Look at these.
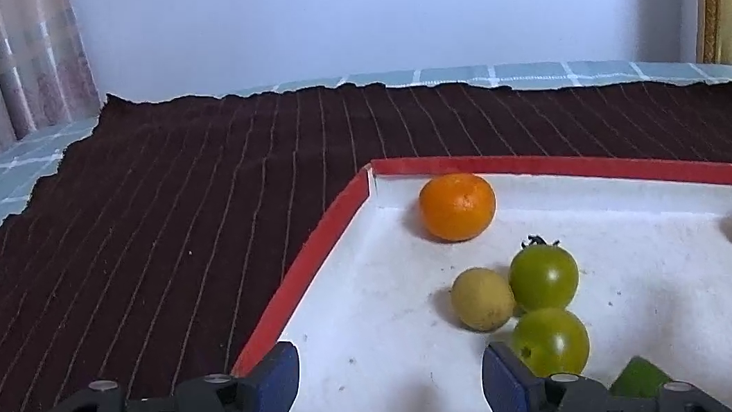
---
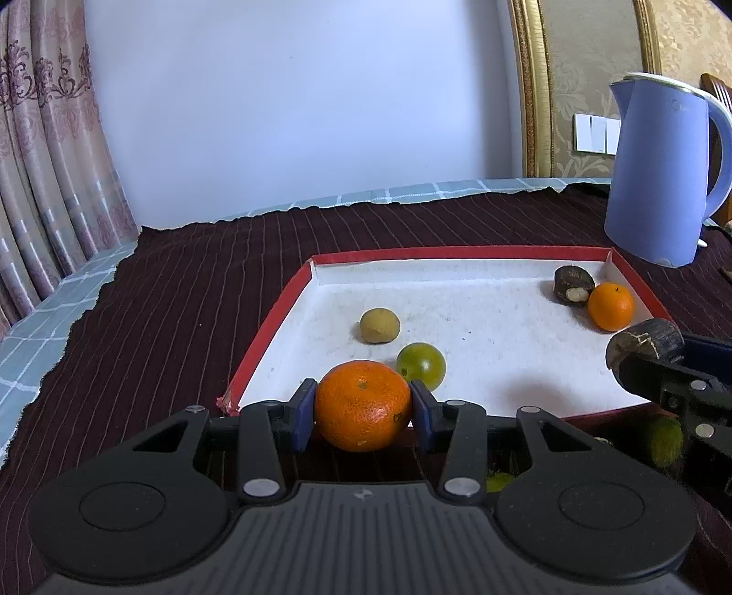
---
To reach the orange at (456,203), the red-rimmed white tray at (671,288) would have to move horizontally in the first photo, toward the left.
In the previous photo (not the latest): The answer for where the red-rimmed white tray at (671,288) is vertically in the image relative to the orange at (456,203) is down.
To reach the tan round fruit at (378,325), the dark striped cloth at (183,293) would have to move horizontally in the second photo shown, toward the right.
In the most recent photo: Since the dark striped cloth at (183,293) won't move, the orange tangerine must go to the left in the image to meet it.
